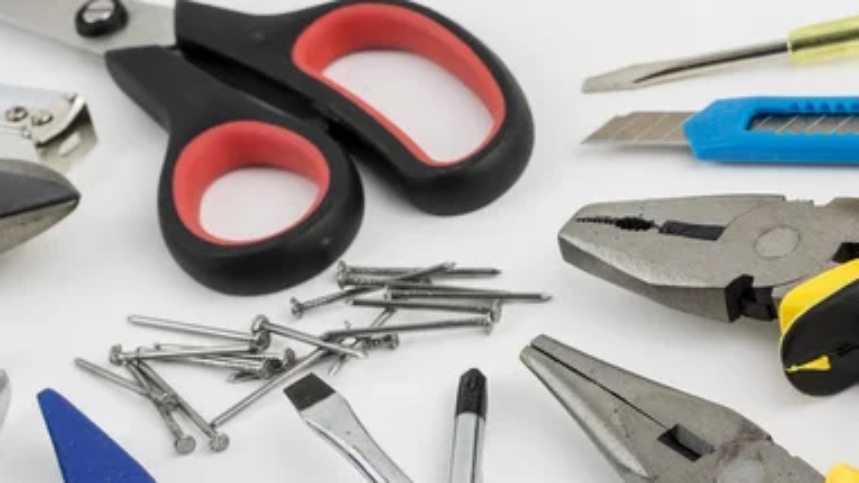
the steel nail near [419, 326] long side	1.6 in
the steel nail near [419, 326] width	0.1 in
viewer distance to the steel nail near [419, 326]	24.0 in
